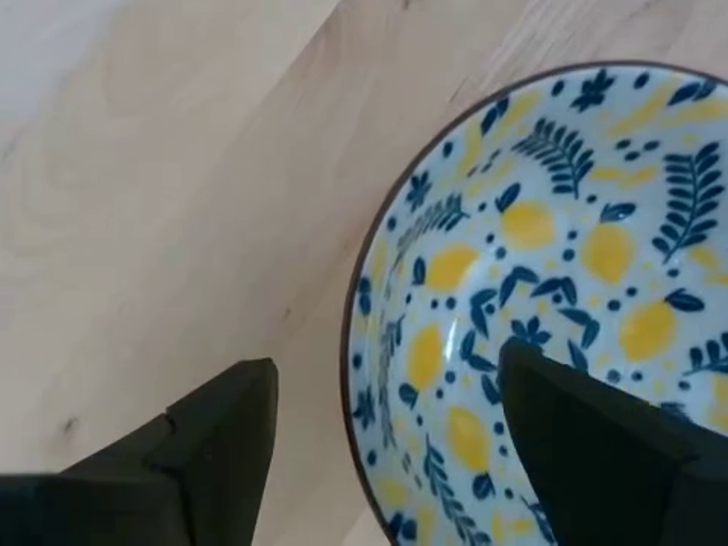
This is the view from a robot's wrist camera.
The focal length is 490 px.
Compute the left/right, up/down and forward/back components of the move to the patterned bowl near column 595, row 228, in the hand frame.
6.1 cm right, 2.2 cm up, 3.6 cm forward
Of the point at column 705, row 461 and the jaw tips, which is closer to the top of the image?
the jaw tips
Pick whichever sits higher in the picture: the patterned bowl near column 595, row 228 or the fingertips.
the patterned bowl near column 595, row 228
